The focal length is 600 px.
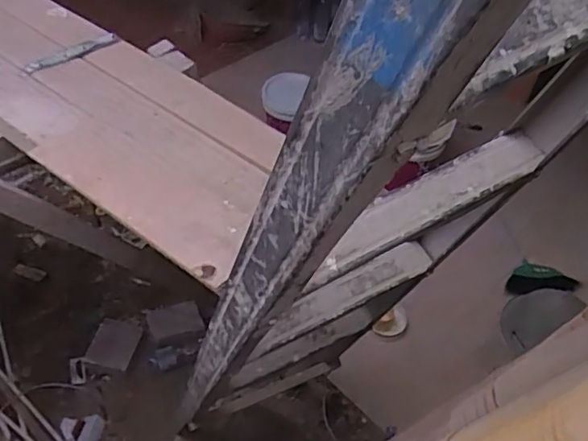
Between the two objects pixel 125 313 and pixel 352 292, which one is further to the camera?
pixel 125 313

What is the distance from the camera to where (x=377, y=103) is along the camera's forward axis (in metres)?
0.355

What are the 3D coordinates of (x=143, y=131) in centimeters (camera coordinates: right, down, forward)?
(-27.4, -16.2, 109.7)

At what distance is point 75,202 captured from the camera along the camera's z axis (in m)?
2.416

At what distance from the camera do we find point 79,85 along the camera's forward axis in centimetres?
115.9

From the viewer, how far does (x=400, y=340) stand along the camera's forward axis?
2315 mm

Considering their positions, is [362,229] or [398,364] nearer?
[362,229]

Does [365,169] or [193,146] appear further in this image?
[193,146]

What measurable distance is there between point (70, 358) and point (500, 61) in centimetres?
200.8

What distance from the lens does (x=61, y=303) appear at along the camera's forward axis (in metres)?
2.222

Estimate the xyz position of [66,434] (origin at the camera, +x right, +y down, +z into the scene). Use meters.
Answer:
(-0.734, 0.693, 1.943)

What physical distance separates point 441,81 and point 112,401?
1968 mm

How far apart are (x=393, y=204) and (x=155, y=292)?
161.2cm

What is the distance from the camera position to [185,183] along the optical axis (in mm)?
1025

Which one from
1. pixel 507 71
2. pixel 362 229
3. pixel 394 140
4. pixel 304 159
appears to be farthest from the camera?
pixel 362 229

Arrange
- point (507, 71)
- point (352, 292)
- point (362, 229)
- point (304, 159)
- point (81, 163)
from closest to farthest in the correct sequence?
point (507, 71)
point (304, 159)
point (362, 229)
point (81, 163)
point (352, 292)

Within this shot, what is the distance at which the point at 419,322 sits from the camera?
236.5 centimetres

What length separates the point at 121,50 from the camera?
1.229 meters

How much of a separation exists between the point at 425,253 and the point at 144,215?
0.526 meters

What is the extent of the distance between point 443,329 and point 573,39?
2.035 metres

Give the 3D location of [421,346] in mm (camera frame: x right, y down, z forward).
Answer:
(499, 493, 2356)

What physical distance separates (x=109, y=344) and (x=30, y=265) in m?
0.468

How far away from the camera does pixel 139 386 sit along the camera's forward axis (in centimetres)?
205.5
